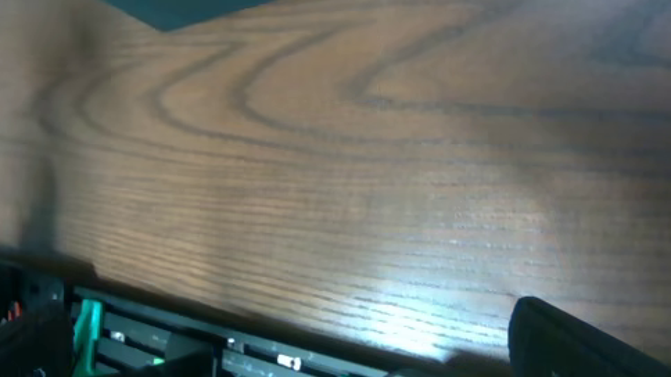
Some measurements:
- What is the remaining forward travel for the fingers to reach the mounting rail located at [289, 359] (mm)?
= 127
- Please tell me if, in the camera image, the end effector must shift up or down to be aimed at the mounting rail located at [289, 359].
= down
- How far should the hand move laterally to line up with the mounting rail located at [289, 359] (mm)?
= right 2
